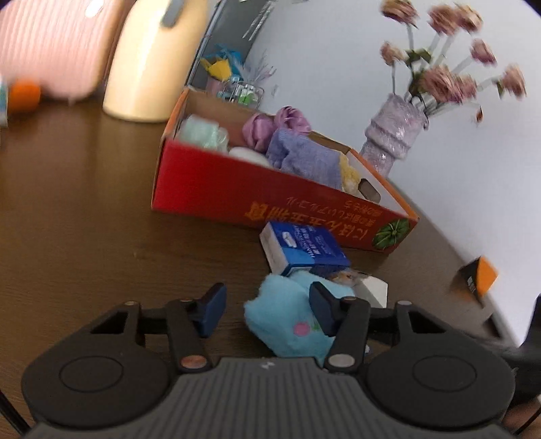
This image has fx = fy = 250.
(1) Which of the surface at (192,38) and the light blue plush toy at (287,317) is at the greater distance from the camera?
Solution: surface at (192,38)
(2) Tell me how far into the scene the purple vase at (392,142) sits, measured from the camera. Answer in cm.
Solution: 56.8
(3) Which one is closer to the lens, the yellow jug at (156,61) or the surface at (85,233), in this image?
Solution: surface at (85,233)
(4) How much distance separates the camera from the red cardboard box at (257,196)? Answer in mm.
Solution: 223
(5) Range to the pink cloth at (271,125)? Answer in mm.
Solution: 323
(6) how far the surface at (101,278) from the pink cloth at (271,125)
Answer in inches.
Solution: 10.8
